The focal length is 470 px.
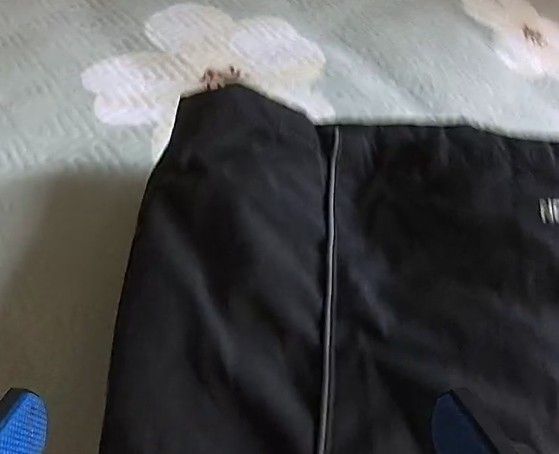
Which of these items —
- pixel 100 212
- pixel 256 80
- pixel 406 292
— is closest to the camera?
pixel 406 292

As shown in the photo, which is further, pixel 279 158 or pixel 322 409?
pixel 279 158

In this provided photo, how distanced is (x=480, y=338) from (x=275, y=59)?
0.284m

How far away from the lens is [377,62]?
1.297 feet

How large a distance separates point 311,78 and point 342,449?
0.967 feet

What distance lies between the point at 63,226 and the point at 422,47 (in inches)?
14.08

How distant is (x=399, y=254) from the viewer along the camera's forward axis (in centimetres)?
20.9

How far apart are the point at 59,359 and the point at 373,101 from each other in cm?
29.8

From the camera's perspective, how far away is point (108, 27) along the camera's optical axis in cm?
37.3

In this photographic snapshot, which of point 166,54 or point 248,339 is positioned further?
point 166,54

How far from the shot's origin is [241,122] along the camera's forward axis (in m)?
0.230

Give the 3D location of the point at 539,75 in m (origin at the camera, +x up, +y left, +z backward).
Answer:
(0.170, -0.289, -0.443)

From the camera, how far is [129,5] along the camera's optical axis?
39.2 cm

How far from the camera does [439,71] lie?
1.331 ft

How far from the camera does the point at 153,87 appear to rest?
1.122ft

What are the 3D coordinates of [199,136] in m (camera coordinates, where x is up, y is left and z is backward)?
(0.044, 0.039, -0.225)

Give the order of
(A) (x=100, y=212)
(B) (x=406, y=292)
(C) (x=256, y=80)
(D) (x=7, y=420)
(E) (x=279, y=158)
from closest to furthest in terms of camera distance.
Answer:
(D) (x=7, y=420) → (B) (x=406, y=292) → (E) (x=279, y=158) → (A) (x=100, y=212) → (C) (x=256, y=80)

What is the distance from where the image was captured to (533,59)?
1.495ft

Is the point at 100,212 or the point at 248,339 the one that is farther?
the point at 100,212

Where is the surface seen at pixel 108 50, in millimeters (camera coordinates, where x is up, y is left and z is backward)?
(151, 142, -358)

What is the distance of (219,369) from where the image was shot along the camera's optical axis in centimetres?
16.8

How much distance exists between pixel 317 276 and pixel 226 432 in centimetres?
7.5

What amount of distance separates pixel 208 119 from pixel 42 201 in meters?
0.134
